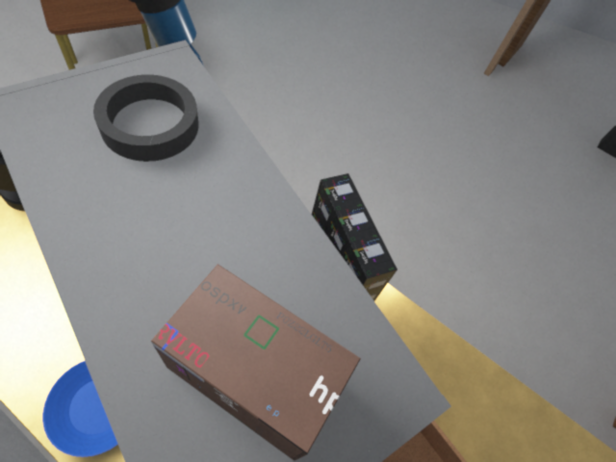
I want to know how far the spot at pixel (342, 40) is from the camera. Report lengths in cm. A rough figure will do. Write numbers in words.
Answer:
Two hundred sixty-four centimetres
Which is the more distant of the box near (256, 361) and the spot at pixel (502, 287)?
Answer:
The spot at pixel (502, 287)
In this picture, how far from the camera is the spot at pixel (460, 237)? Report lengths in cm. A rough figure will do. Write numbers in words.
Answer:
Two hundred one centimetres
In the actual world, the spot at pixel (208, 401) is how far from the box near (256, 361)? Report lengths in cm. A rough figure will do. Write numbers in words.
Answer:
Eight centimetres
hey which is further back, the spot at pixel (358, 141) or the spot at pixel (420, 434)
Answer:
The spot at pixel (358, 141)
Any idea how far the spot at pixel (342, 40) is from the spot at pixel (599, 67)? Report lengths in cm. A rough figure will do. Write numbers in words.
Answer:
One hundred seventy-four centimetres
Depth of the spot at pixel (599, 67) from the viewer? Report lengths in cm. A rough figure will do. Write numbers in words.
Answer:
Two hundred eighty-seven centimetres
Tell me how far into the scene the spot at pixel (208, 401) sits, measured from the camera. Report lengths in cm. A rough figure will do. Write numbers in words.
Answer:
Thirty-three centimetres
